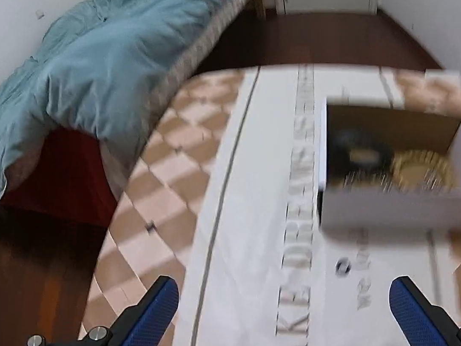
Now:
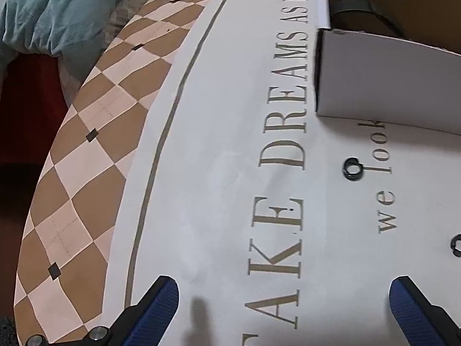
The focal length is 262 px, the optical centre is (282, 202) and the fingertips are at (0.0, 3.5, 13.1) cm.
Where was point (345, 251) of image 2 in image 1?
[337, 319]
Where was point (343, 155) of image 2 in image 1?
[337, 256]
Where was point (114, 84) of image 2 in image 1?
[162, 184]
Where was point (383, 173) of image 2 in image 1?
[364, 266]
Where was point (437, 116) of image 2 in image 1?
[406, 222]
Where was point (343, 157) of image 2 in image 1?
[337, 258]
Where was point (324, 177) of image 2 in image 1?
[324, 273]
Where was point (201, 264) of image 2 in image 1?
[245, 328]
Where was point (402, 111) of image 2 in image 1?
[379, 222]
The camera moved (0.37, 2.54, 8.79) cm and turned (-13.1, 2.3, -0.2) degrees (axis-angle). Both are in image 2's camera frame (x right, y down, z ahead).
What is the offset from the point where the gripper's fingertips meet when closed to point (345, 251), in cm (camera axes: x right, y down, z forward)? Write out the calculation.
Same point in image 1: (337, 319)
Lens distortion: too large to triangulate
Depth by eye ≈ 13.9 cm
Right of the camera ≈ 3.5 cm
Down from the camera ≈ 2.7 cm
Offset = (right, down, depth) − fingertips = (3.5, 2.7, 13.9) − (0.0, 3.5, 13.1) = (3.5, -0.8, 0.8) cm
Would closing now pinch that exact spot? maybe
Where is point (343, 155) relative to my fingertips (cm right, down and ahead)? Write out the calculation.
Same point in image 1: (337, 256)
Lens distortion: too large to triangulate
Depth by eye ≈ 16.0 cm
Right of the camera ≈ 3.9 cm
Down from the camera ≈ -3.0 cm
Offset = (right, down, depth) − fingertips = (3.9, -3.0, 16.0) − (0.0, 3.5, 13.1) = (3.9, -6.5, 2.9) cm
Would closing now pinch that exact spot? no
